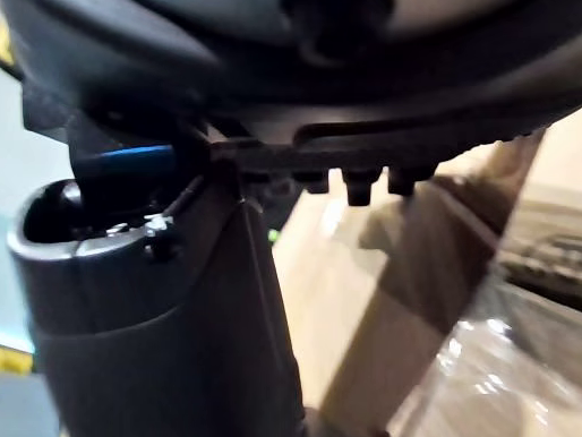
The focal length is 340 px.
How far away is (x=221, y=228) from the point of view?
0.210ft

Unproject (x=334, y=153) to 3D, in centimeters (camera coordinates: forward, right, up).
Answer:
(7.0, 0.9, 1.4)

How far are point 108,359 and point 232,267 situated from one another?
0.025 metres

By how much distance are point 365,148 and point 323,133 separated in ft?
0.033

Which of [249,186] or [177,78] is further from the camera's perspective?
[249,186]

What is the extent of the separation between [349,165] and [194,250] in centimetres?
3.7

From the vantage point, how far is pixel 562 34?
0.155ft

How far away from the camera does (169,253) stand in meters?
0.053

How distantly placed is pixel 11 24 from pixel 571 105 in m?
0.093

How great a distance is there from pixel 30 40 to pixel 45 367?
5.3cm

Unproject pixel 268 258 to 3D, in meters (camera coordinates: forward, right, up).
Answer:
(0.078, -0.005, -0.009)

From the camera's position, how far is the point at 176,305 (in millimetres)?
56

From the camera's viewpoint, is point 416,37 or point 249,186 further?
point 249,186

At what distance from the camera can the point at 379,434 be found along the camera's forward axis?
0.136 metres

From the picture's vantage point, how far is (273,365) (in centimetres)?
7.6

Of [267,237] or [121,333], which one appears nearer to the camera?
[121,333]

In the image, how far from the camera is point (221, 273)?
2.48 inches

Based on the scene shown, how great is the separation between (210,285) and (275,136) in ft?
0.098

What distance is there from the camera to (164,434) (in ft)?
0.201

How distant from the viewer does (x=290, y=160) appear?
72 millimetres

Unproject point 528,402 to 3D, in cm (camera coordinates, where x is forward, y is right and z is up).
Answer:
(9.8, 7.0, -5.4)
